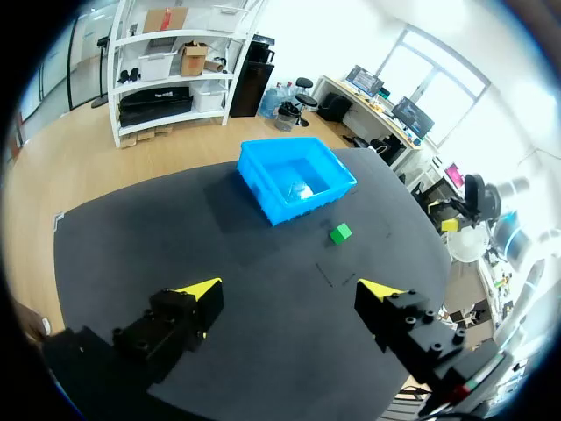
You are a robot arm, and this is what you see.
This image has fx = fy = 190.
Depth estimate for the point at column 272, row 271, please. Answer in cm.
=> 28.9cm
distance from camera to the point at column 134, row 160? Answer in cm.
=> 102.5cm
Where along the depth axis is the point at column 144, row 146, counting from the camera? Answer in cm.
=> 112.0cm
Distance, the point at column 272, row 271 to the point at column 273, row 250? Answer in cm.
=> 3.9cm
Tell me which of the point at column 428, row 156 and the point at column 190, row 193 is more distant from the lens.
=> The point at column 428, row 156
